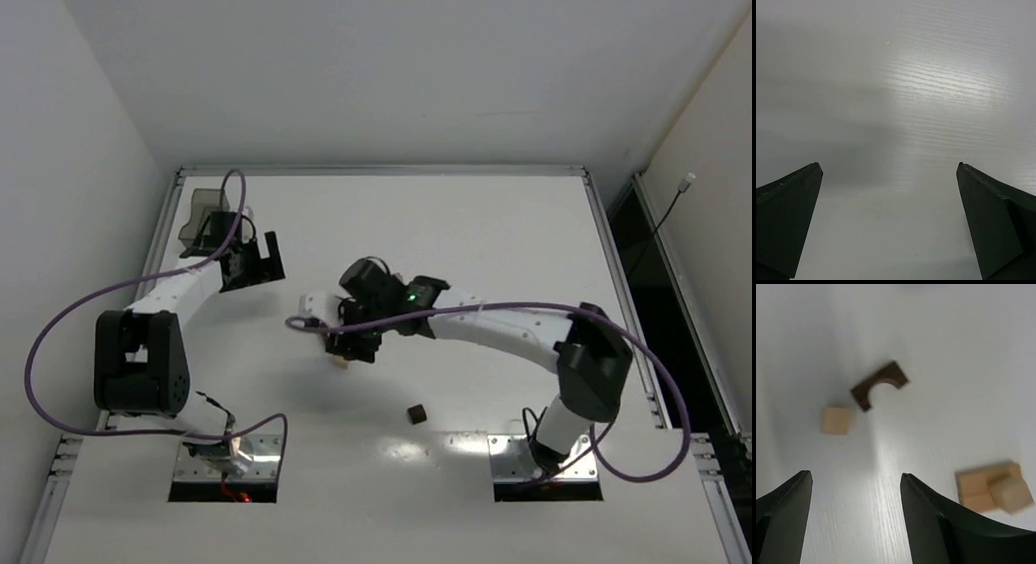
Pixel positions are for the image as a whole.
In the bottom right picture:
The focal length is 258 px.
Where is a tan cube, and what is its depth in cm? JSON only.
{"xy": [836, 421], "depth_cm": 28.3}
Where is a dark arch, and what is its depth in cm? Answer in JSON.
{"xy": [874, 378], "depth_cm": 28.8}
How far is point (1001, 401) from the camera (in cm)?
31.4
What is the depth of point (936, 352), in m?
0.31
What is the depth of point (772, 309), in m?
0.30
